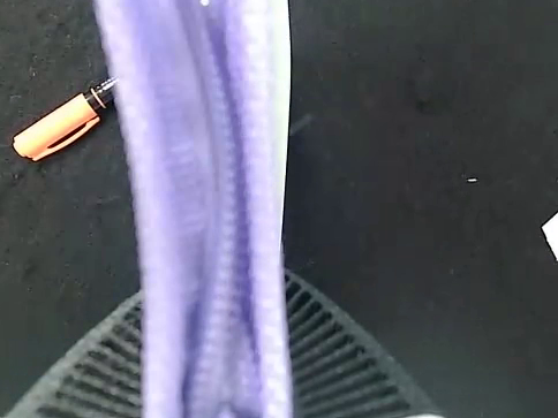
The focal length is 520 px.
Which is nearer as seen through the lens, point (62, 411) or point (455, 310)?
point (62, 411)

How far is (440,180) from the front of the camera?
0.855 ft

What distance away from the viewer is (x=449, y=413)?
266mm

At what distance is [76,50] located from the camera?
0.242 metres

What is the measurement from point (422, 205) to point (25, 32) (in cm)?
20.6

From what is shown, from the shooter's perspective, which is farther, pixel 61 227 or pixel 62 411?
pixel 61 227

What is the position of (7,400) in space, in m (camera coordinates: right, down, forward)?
(-0.130, 0.091, 0.248)

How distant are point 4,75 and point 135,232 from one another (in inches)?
3.73

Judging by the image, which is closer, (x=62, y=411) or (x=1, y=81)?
(x=62, y=411)

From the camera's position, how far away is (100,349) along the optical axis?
3.81 inches

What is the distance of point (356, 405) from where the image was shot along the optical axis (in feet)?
0.289

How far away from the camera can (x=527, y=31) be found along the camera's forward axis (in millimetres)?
261

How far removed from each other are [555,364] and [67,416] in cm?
25.8

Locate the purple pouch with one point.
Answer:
[203,164]

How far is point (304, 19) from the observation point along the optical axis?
25.2 cm

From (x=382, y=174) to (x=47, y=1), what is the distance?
0.583 feet

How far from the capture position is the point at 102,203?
0.247 metres

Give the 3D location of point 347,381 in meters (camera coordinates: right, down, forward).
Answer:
(0.012, 0.030, 0.093)
